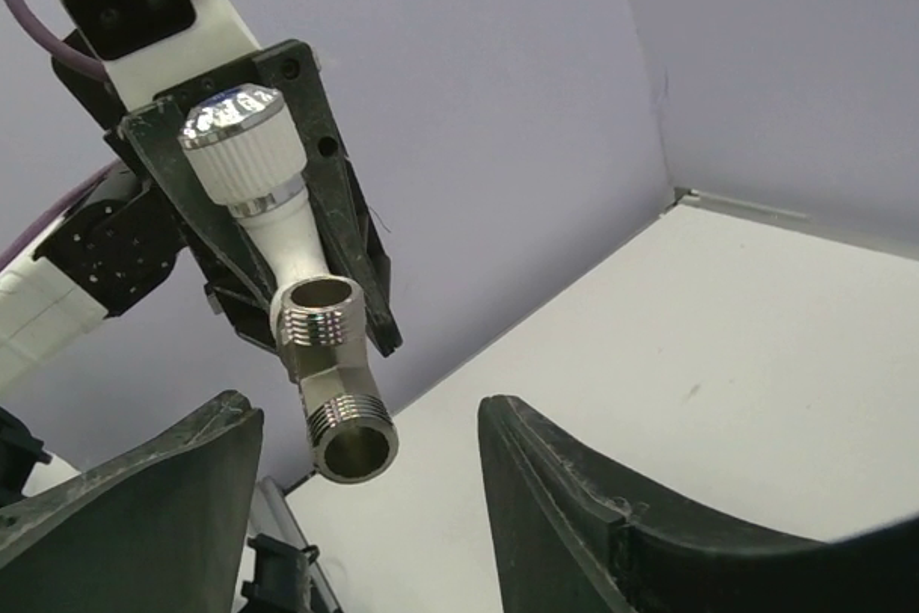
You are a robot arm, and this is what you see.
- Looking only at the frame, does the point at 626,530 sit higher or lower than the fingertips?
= lower
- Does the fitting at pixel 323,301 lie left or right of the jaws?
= left
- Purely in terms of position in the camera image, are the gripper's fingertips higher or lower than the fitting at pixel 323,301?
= lower
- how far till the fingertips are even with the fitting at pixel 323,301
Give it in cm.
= 4.0
